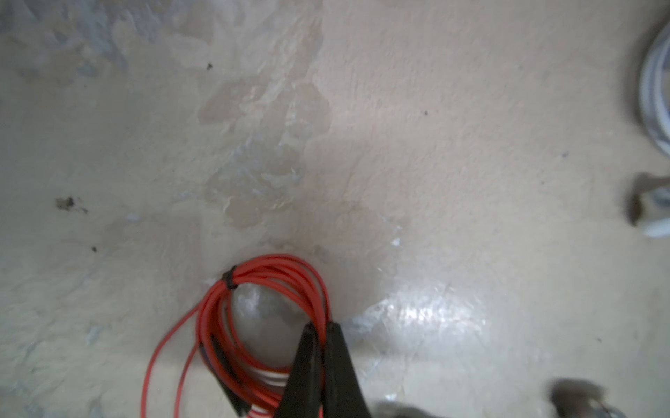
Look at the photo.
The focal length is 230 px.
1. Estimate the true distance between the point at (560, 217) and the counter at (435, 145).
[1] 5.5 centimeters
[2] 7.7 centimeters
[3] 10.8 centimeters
[1]
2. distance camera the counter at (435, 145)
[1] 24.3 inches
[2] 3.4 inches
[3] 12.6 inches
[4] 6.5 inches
[2]
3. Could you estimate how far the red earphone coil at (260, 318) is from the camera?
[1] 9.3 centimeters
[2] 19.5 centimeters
[1]
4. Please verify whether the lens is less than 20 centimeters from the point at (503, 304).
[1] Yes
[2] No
[1]
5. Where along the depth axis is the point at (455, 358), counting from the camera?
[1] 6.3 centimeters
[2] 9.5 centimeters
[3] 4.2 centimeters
[2]
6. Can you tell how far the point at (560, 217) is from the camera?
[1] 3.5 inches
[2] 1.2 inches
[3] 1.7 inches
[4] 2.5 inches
[1]
